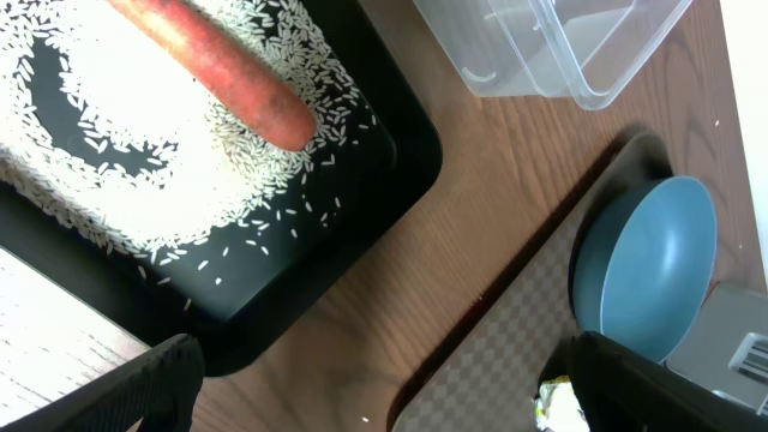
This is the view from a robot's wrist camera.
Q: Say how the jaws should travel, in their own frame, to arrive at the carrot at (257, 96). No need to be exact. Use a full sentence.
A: The gripper-frame move from the fingertips to the carrot is 6 cm left, 4 cm up and 13 cm forward.
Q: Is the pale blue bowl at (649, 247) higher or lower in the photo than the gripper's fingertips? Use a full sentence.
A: The pale blue bowl at (649, 247) is higher in the photo.
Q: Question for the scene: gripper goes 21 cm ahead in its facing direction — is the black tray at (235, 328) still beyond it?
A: No
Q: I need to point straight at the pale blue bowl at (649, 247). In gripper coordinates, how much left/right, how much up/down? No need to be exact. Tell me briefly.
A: Move 29 cm right and 15 cm down.
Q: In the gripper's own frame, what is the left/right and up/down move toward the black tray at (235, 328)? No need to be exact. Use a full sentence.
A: It's 9 cm left and 8 cm down in the gripper's frame.
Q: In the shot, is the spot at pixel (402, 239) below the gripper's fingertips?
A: No.
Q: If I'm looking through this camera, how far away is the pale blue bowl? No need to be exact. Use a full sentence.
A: Seen from the camera, the pale blue bowl lies at a depth of 43 cm.
